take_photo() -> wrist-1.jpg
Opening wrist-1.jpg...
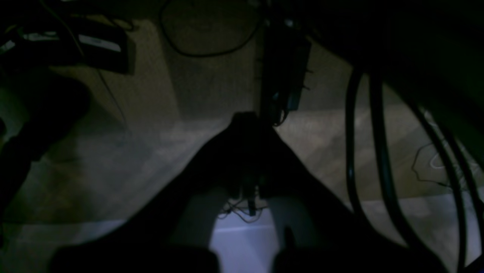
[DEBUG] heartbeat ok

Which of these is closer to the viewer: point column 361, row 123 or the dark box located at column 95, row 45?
dark box located at column 95, row 45
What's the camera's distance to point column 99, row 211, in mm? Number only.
1059
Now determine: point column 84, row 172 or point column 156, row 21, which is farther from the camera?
point column 84, row 172
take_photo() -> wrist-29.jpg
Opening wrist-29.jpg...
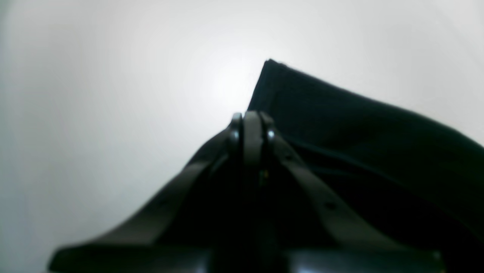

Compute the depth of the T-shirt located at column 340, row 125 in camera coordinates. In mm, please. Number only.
178
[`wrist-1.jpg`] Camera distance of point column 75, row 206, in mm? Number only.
1020
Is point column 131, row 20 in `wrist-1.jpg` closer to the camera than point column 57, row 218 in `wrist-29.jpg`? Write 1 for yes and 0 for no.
0
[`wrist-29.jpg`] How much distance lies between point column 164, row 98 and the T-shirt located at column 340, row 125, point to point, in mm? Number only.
150
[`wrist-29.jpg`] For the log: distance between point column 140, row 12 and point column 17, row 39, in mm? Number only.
105
